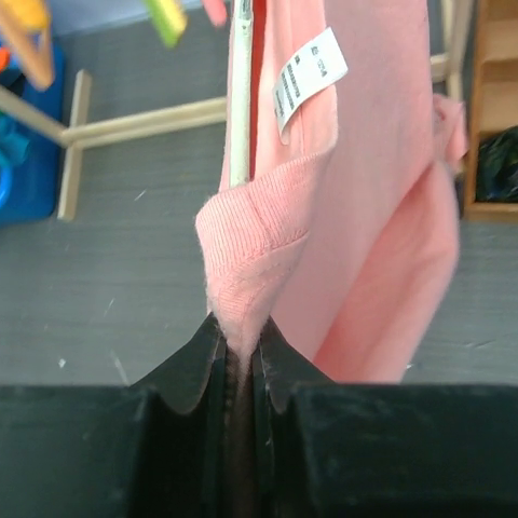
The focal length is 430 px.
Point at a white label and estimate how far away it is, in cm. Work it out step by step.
Position in the image: (317, 65)
Edges: (274, 108), (338, 45)
Size in the image = √((338 − 274)² + (108 − 45)²) = 90 px
Real size ≈ 2.9 cm
Distance from the camera = focal length × real size / size in the image = 430 × 2.9 / 90 = 13.9 cm
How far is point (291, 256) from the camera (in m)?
0.112
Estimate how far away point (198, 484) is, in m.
0.065
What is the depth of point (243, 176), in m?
0.127
